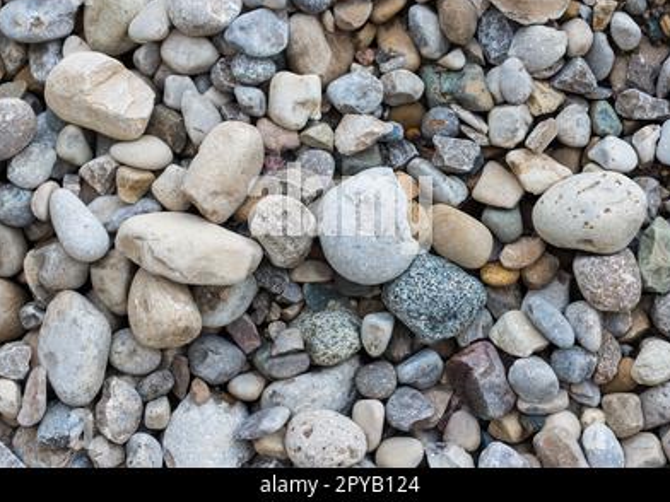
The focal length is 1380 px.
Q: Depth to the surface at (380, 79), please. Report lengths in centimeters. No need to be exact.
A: 100 cm
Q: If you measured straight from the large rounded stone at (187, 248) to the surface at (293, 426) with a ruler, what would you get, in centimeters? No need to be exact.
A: 14 cm
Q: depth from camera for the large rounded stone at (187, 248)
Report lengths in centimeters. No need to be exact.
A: 93 cm
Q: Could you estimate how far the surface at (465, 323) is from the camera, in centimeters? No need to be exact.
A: 96 cm
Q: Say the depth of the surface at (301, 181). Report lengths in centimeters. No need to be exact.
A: 97 cm
